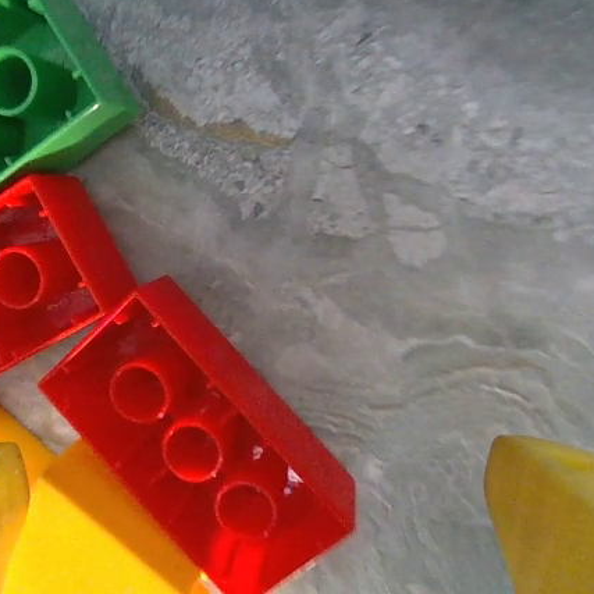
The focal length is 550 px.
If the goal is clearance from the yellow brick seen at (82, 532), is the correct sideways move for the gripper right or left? right
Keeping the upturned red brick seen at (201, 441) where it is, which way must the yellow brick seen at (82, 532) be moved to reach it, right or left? right
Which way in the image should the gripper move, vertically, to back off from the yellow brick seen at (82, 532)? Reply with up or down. up
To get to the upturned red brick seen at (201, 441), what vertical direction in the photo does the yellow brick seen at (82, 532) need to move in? up
